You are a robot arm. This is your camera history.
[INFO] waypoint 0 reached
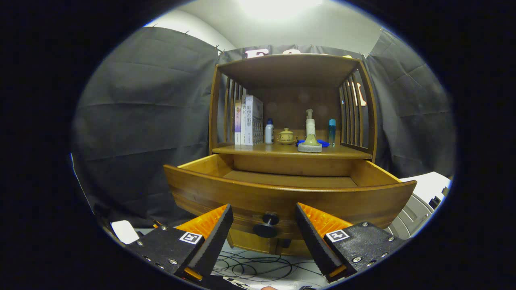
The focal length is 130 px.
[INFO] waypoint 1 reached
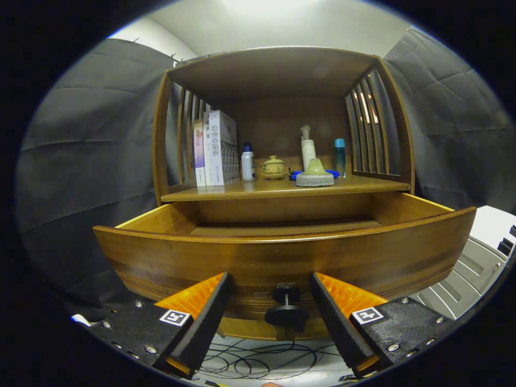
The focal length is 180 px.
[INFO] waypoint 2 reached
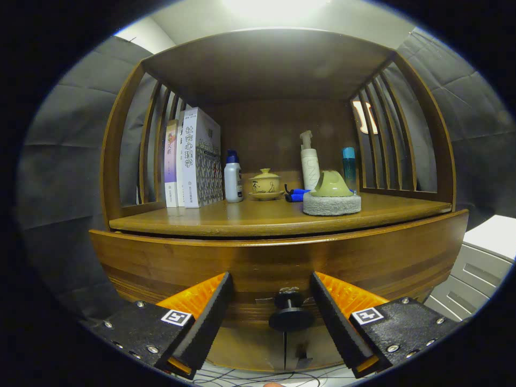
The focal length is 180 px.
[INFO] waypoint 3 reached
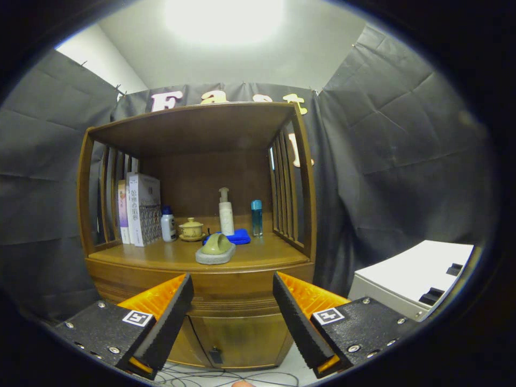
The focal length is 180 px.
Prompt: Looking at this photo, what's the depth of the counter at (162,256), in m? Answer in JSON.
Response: {"estimate_m": 0.350}

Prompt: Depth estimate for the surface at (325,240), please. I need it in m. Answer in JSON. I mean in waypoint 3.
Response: {"estimate_m": 1.162}

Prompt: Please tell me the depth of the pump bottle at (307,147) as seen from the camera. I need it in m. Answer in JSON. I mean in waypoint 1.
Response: {"estimate_m": 0.543}

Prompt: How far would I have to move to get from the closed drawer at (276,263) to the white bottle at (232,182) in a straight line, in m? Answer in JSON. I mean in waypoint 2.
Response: {"estimate_m": 0.291}

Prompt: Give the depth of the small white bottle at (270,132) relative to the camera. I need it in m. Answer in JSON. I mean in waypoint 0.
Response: {"estimate_m": 0.608}

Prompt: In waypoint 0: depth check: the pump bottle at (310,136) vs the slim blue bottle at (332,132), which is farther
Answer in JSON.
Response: {"estimate": "slim blue bottle"}

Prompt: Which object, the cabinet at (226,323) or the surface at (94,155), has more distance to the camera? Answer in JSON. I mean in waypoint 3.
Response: {"estimate": "surface at (94,155)"}

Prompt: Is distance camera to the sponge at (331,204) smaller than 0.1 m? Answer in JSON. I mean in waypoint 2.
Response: {"estimate": false}

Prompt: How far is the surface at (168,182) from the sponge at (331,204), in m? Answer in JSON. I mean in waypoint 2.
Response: {"estimate_m": 0.349}

